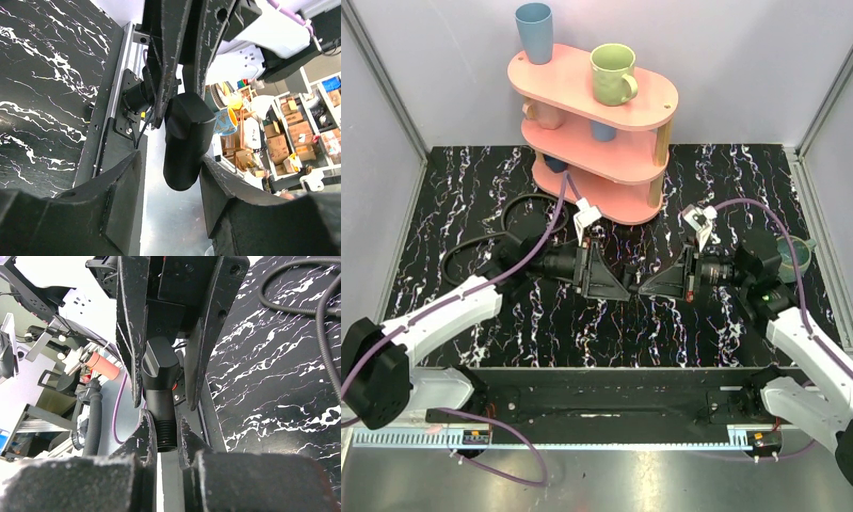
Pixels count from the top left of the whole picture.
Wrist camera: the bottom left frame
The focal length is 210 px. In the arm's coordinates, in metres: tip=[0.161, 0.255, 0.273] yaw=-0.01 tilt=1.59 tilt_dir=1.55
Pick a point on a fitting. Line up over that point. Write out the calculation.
Fitting: at (160, 376)
Where the gripper would land: (170, 413)
Offset right in the picture ≈ 0.018 m, ignoring height (the point only appears left of the landing spot because of the viewpoint)
Offset up in the picture ≈ 0.002 m
Picture right, in the arm's axes = (cos(yaw), sin(yaw)) = (cos(-0.01), sin(-0.01)) = (1.000, -0.010)
Picture up, in the arm's axes = (-sin(yaw), cos(yaw)) = (0.010, 1.000)
Move = offset right × picture right + offset up × picture up = 0.018 × (1.000, -0.010) + 0.002 × (0.010, 1.000) = (0.018, 0.002) m
New position = tip + move = (0.161, 0.255) + (0.018, 0.002) = (0.179, 0.257) m
Length of the move = √(0.018² + 0.002²) = 0.018 m
Lined up to begin with (within 0.02 m)? 0.018 < 0.02, so yes
